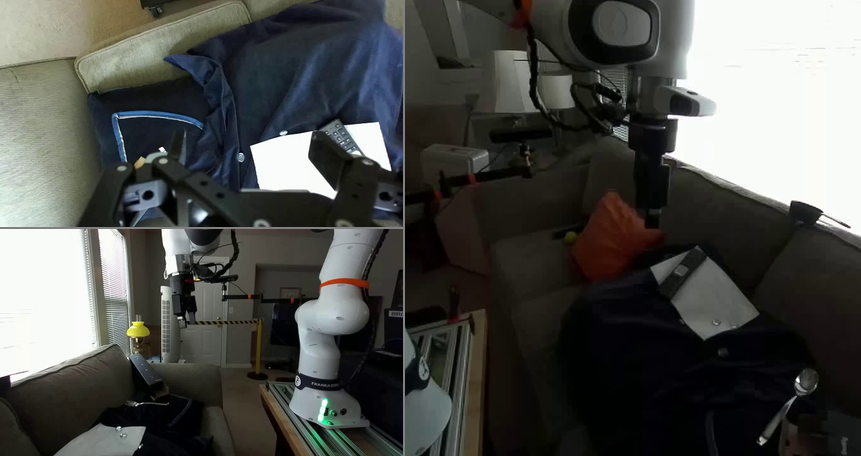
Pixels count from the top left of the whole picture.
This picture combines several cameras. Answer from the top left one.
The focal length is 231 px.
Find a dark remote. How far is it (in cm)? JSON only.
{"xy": [342, 135], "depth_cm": 50.7}
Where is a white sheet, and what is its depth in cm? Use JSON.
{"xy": [289, 160], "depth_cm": 54.4}
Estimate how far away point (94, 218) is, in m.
0.079
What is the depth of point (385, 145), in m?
0.491
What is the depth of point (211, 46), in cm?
67.7
